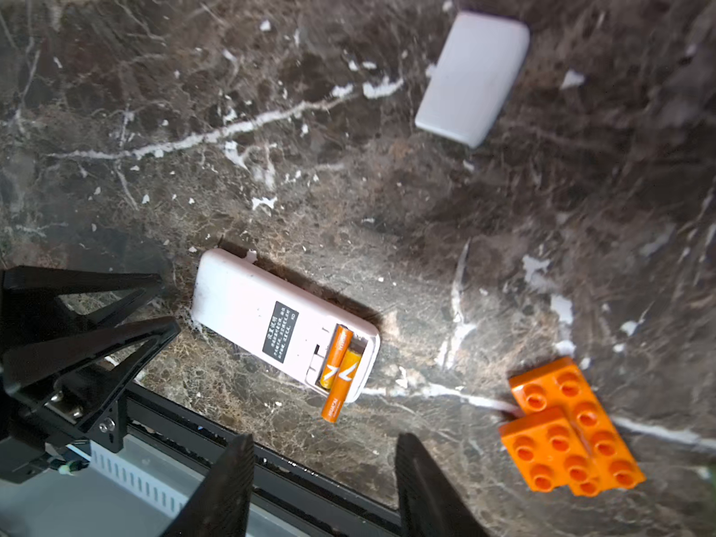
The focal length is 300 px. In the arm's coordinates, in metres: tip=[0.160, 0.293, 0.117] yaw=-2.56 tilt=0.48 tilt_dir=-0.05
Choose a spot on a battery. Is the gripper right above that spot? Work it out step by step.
Battery: pixel (342, 338)
Where the gripper would land: (378, 342)
Error right in the image: about -0.022 m
Error up in the image: about 0.000 m
Image right, in the arm's axes = (cos(yaw), sin(yaw)) = (cos(-2.56), sin(-2.56)) = (-0.836, -0.549)
Image up, in the arm's axes = (-sin(yaw), cos(yaw)) = (0.549, -0.836)
Move = error right * image right + error up * image up = -0.022 * (-0.836, -0.549) + 0.000 * (0.549, -0.836) = (0.018, 0.012) m
New position = tip + move = (0.160, 0.293) + (0.018, 0.012) = (0.178, 0.305) m
Length of the move = sqrt(0.018^2 + 0.012^2) = 0.022 m
Lined up (within 0.02 m)? 0.022 >= 0.02, so no
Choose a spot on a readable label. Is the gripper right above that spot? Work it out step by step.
Readable label: pixel (282, 323)
Where the gripper would land: (378, 342)
Error right in the image: about -0.061 m
Error up in the image: about 0.004 m
Image right, in the arm's axes = (cos(yaw), sin(yaw)) = (cos(-2.56), sin(-2.56)) = (-0.836, -0.549)
Image up, in the arm's axes = (-sin(yaw), cos(yaw)) = (0.549, -0.836)
Move = error right * image right + error up * image up = -0.061 * (-0.836, -0.549) + 0.004 * (0.549, -0.836) = (0.053, 0.030) m
New position = tip + move = (0.160, 0.293) + (0.053, 0.030) = (0.213, 0.323) m
Length of the move = sqrt(0.053^2 + 0.030^2) = 0.061 m
Lined up (within 0.02 m)? 0.061 >= 0.02, so no
